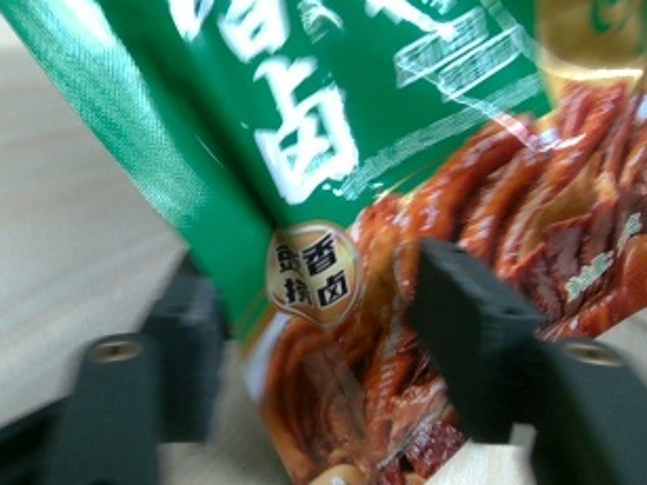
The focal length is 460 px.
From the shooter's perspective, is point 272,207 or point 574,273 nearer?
point 272,207

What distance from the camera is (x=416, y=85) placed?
9.3 centimetres

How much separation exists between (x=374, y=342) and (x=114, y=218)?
0.111 m

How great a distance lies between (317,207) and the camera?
0.088m

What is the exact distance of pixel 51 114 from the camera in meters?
0.177

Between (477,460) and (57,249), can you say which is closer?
(57,249)

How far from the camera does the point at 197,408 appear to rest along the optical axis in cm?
7.5

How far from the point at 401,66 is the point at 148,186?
0.053 meters

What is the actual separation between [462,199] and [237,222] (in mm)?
53

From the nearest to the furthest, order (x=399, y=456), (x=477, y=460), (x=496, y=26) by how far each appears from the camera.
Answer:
(x=496, y=26)
(x=399, y=456)
(x=477, y=460)

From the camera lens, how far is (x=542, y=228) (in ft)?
0.403

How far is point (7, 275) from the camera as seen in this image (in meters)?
0.130

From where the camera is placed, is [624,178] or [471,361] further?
[624,178]

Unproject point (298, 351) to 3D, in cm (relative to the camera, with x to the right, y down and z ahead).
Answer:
(-0.5, 2.2, 9.4)

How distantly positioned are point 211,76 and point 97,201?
0.365 ft

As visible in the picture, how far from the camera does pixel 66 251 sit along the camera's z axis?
14.3 cm

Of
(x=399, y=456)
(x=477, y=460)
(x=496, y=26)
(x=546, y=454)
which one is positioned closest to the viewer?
(x=546, y=454)

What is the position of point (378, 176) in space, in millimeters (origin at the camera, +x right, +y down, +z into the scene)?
(11, -14, 95)

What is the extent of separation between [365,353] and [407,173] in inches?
1.54

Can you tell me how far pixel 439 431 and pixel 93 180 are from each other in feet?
0.479

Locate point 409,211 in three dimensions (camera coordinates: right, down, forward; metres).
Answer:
(0.018, -0.007, 0.100)

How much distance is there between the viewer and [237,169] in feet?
0.268

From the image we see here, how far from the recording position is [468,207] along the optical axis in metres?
0.108
